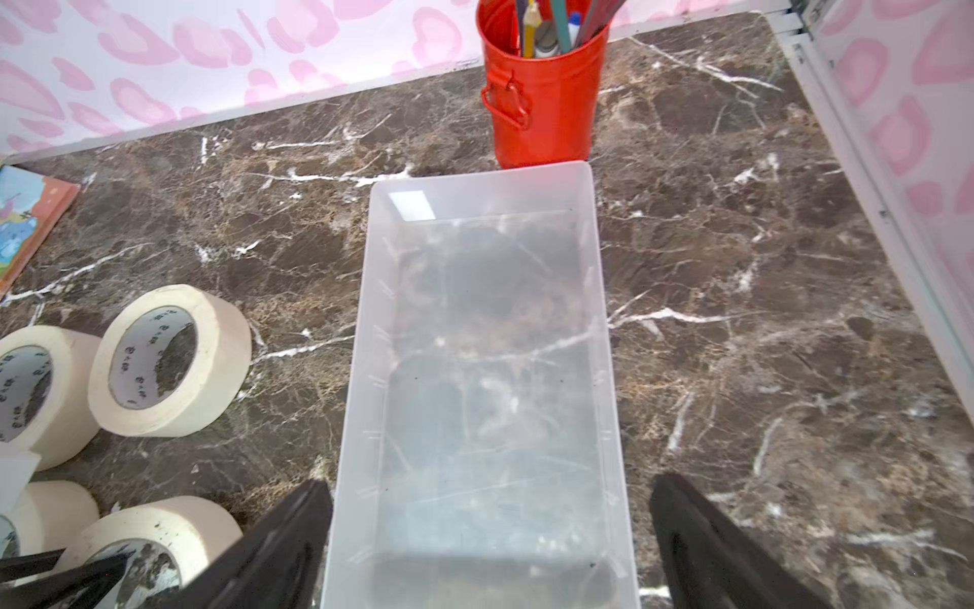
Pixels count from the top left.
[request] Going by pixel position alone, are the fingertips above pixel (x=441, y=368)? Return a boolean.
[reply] False.
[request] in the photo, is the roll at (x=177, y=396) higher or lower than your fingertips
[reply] Higher.
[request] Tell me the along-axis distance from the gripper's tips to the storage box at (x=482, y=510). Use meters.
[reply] About 0.09 m.
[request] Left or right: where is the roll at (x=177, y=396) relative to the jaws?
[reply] Left.
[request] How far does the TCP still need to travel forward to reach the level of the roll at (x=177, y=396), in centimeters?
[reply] About 14 cm.
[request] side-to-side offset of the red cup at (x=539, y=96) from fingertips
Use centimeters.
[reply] Right 4 cm.
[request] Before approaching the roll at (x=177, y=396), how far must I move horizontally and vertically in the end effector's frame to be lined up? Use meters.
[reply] Left 0.24 m, then down 0.09 m.
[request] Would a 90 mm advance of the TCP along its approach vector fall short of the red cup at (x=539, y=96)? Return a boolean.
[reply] True
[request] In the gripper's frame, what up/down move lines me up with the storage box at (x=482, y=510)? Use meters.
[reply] Down 0.14 m.
